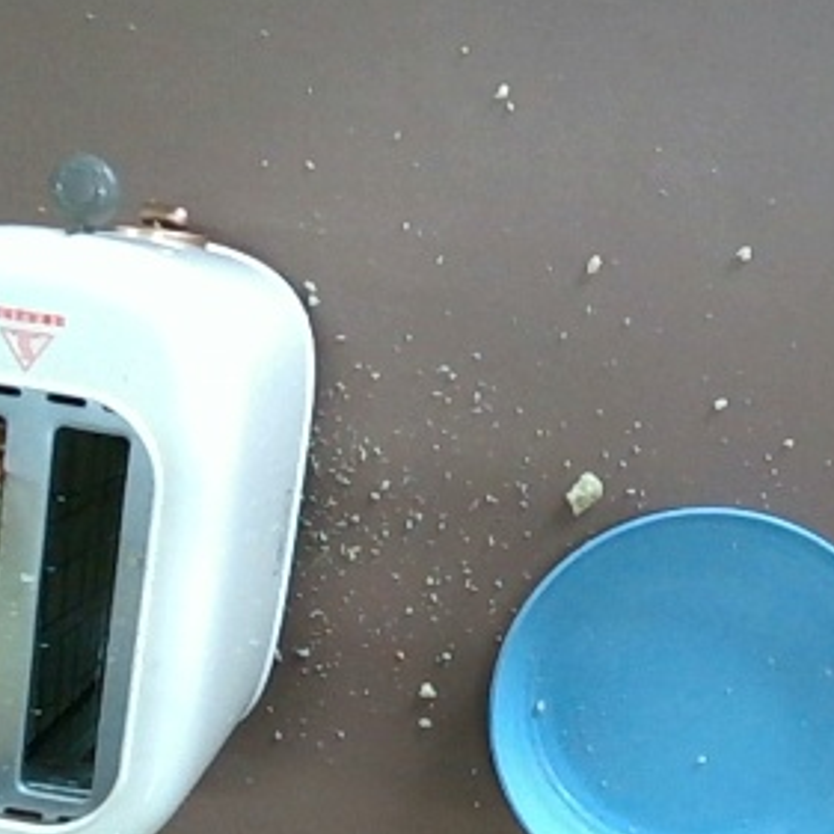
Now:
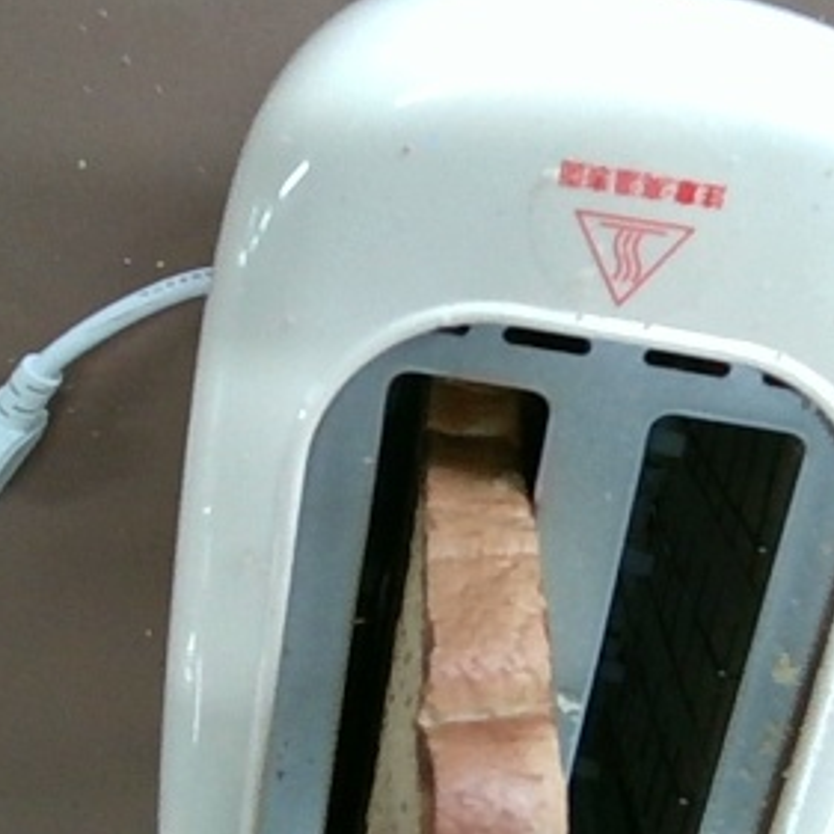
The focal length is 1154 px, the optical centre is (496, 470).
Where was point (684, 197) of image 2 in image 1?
[46, 321]
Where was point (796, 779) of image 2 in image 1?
[141, 619]
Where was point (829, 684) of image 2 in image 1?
[149, 563]
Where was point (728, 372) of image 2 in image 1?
[86, 404]
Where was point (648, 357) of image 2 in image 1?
[48, 397]
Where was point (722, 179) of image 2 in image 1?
[62, 313]
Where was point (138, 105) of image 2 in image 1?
out of view
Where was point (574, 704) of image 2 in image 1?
[30, 579]
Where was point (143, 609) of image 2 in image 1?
out of view
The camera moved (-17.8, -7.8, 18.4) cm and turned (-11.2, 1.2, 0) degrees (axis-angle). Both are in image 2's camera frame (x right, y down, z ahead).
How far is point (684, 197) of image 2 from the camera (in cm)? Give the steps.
In image 1: (46, 321)
Lens distortion: small
With the camera's turn undone = (46, 321) rotated by (11.2, -1.2, 0) degrees = (-4, 80)
Disparity in x = -4 - 684 = -688 px
Pixels from centre = -4 - 496 = -500 px
Depth = (focal length · move right - pixels from centre · move ahead) / disparity = (1154 · (-17.8) - (-500) · 18.4) / (-688) = (-20541.2 - (-9200)) / (-688) = -11341.2 / (-688) = 16.5 cm
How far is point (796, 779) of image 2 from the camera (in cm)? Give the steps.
In image 1: (141, 619)
Lens distortion: small
With the camera's turn undone = (141, 619) rotated by (11.2, -1.2, 0) degrees = (117, 393)
Disparity in x = 117 - 796 = -679 px
Pixels from centre = 117 - 496 = -379 px
Depth = (focal length · move right - pixels from centre · move ahead) / disparity = (1154 · (-17.8) - (-379) · 18.4) / (-679) = (-20541.2 - (-6973.6)) / (-679) = -13567.6 / (-679) = 20.0 cm
